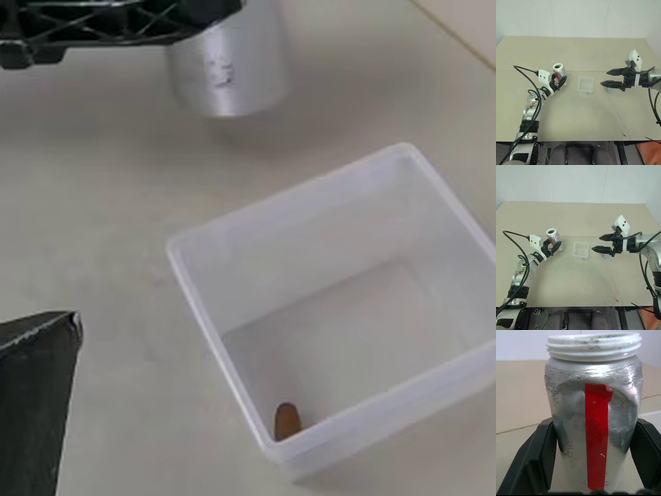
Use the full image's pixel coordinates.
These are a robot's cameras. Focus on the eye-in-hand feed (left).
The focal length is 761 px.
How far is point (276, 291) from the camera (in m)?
0.255
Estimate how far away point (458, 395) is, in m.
0.224
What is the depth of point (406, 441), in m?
0.220
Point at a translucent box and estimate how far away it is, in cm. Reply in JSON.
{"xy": [352, 312], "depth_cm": 25.2}
